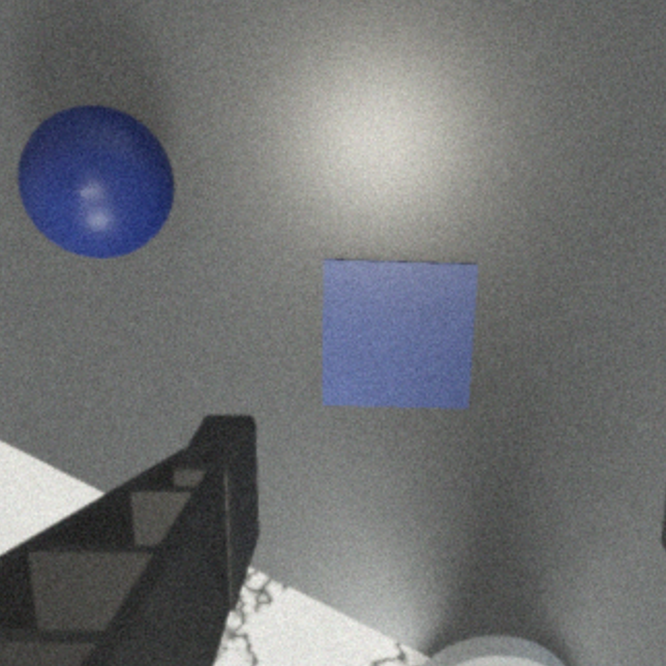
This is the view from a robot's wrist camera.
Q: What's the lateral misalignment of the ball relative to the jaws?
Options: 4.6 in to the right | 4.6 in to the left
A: 4.6 in to the left
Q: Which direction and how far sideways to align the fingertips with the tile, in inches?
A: 0.4 in to the left.
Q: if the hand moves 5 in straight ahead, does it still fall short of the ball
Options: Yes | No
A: Yes
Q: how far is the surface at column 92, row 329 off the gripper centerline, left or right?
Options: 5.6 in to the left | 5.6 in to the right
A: 5.6 in to the left
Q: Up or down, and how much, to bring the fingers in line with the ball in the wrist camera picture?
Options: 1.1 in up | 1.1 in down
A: 1.1 in up
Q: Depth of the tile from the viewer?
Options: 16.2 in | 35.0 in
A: 16.2 in
